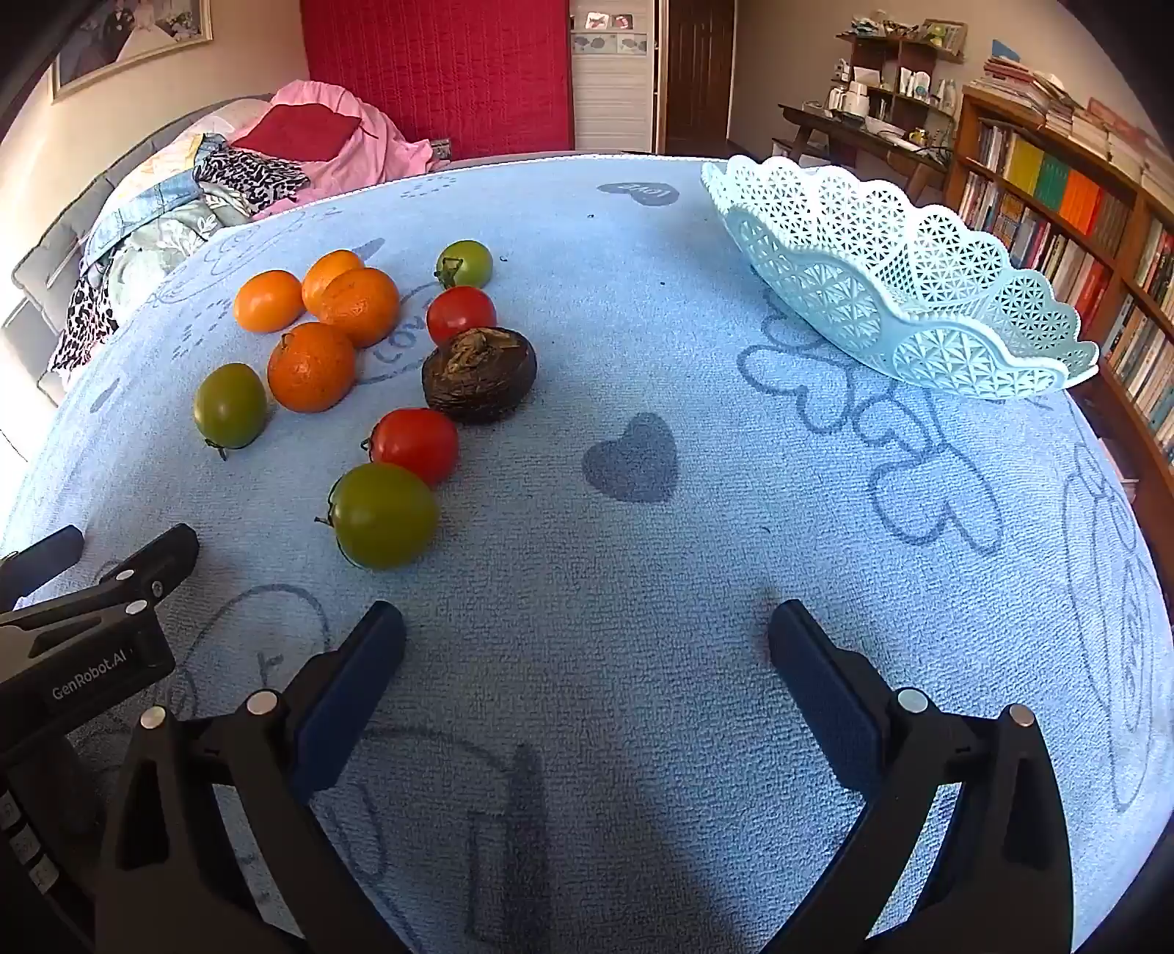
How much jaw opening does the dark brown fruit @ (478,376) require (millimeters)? 40 millimeters.
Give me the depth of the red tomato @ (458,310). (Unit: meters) 0.163 meters.
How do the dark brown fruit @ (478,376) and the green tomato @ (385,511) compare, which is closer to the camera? The green tomato.
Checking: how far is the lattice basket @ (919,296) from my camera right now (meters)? 0.200 meters.
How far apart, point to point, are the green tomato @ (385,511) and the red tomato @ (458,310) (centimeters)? 9.5 centimeters.
